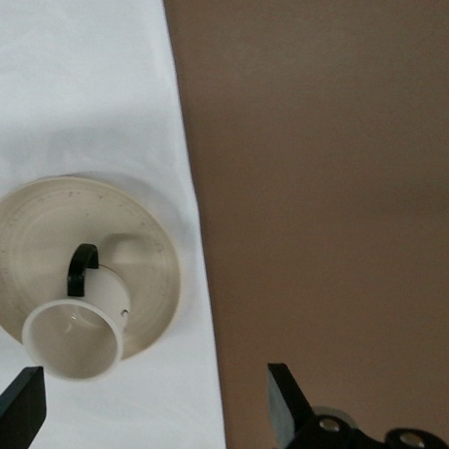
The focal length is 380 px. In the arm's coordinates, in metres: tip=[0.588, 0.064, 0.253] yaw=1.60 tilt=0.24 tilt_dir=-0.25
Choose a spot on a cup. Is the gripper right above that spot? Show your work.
Cup: pixel (72, 335)
Spot straight below the gripper: (184, 211)
Gap right in the image ~ -0.134 m
Gap up in the image ~ -0.153 m
Image right, in the arm's axes = (cos(yaw), sin(yaw)) = (cos(1.60), sin(1.60)) = (-0.029, 1.000)
Image up, in the arm's axes = (-sin(yaw), cos(yaw)) = (-1.000, -0.029)
Move = gap right * image right + gap up * image up = -0.134 * (-0.029, 1.000) + (-0.153) * (-1.000, -0.029) = (0.157, -0.130) m
Target = tip + move = (0.588, 0.064) + (0.157, -0.130) = (0.745, -0.066) m
Distance to move = sqrt(0.157**2 + (-0.130)**2) = 0.204 m
Lined up (within 0.02 m)? 0.204 >= 0.02, so no
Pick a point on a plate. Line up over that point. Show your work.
Plate: pixel (28, 237)
Spot straight below the gripper: (184, 211)
Gap right in the image ~ -0.170 m
Gap up in the image ~ -0.030 m
Image right, in the arm's axes = (cos(yaw), sin(yaw)) = (cos(1.60), sin(1.60)) = (-0.029, 1.000)
Image up, in the arm's axes = (-sin(yaw), cos(yaw)) = (-1.000, -0.029)
Move = gap right * image right + gap up * image up = -0.170 * (-0.029, 1.000) + (-0.030) * (-1.000, -0.029) = (0.035, -0.169) m
Target = tip + move = (0.588, 0.064) + (0.035, -0.169) = (0.623, -0.105) m
Distance to move = sqrt(0.035**2 + (-0.169)**2) = 0.173 m
Lined up before the move (within 0.02 m)? 0.173 >= 0.02, so no
